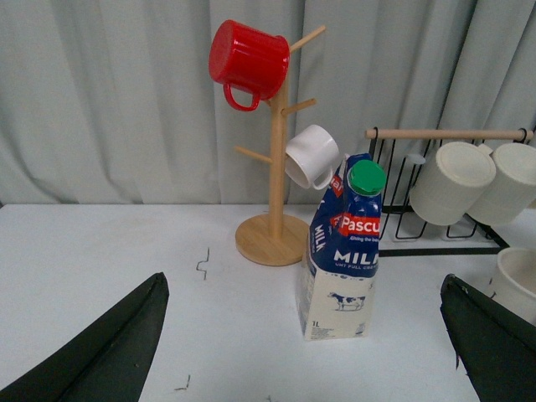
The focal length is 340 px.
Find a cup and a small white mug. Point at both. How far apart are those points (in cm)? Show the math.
Cup: pixel (313, 150), depth ≈ 46.3 cm
Small white mug: pixel (511, 193), depth ≈ 43.4 cm
Offset in the image plane ≈ 26.2 cm
Depth offset = 46.3 - 43.4 = 2.9 cm
Straight-line distance = sqrt(offset in the image plane^2 + depth offset^2) = sqrt(26.2^2 + 2.9^2) = 26.4 cm
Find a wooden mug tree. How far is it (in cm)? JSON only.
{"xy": [270, 239], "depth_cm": 52.0}
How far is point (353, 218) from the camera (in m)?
0.288
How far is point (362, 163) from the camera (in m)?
0.292
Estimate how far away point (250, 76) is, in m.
0.362
